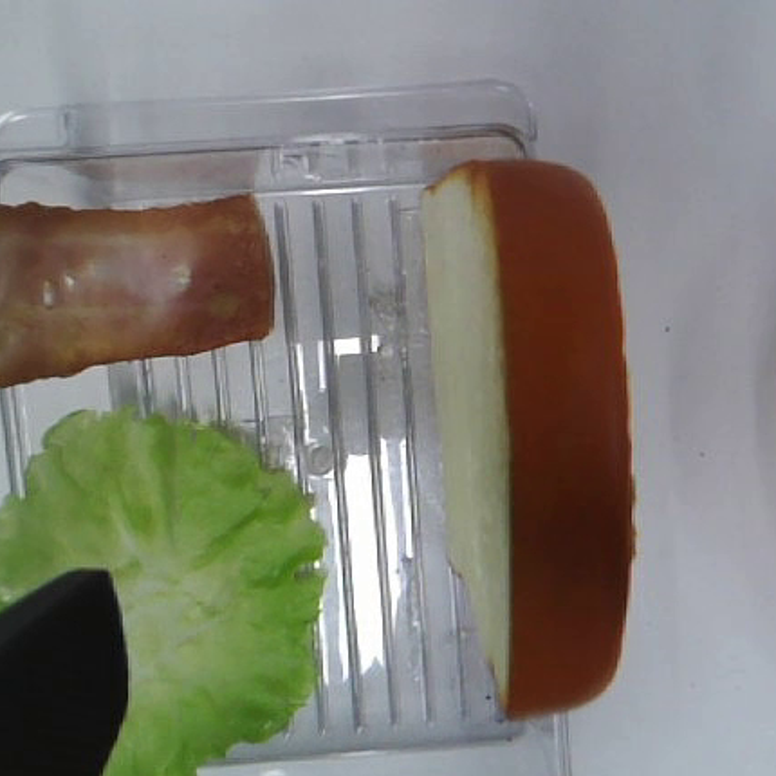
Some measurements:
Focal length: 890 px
- gripper move toward the slice at (518, 248): right 0.2 inches, up 1.8 inches and forward 1.2 inches
- the bacon strip distance from fingertips: 6.3 inches
